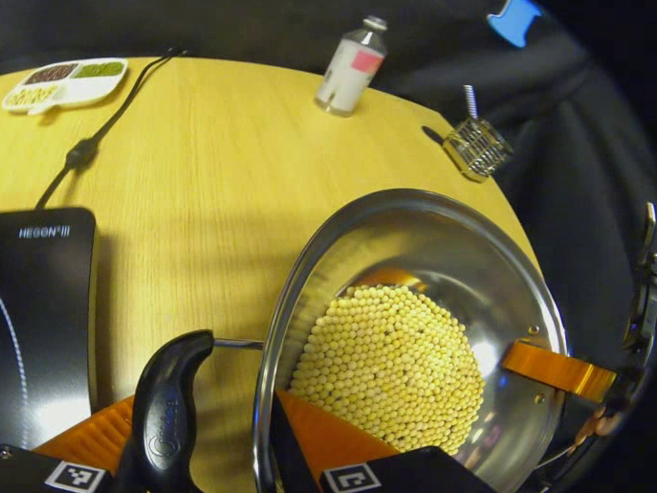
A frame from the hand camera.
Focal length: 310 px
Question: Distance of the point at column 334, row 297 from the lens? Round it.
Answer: 21 cm.

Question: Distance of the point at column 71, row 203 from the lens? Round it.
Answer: 17 cm.

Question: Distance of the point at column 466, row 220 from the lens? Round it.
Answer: 21 cm.

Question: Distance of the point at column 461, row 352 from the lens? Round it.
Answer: 23 cm.

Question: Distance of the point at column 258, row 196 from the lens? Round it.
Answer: 26 cm.

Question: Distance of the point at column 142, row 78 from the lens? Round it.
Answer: 29 cm.

